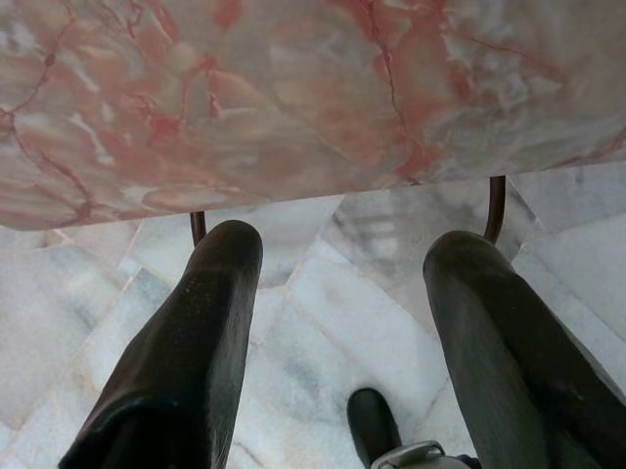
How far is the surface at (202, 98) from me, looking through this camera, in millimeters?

305 millimeters

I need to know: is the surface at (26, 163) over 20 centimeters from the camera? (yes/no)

Yes

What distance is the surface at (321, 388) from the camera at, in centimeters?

64.4 centimeters

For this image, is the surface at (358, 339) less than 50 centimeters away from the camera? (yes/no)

No

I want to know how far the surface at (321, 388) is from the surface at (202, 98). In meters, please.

0.501 meters

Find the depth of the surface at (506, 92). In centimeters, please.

33.6 centimeters

